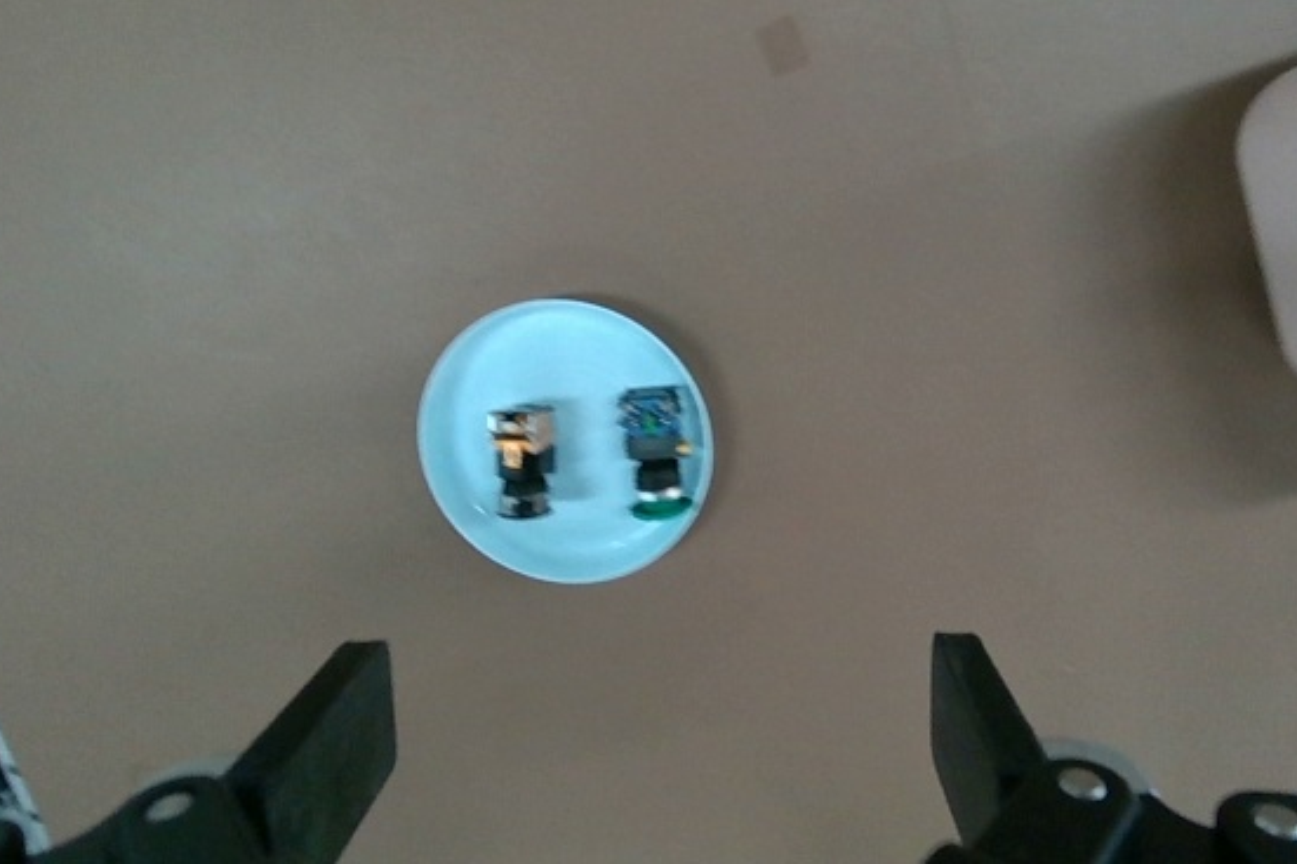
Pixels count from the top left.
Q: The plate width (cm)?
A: 19.1
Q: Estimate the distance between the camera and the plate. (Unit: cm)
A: 59.9
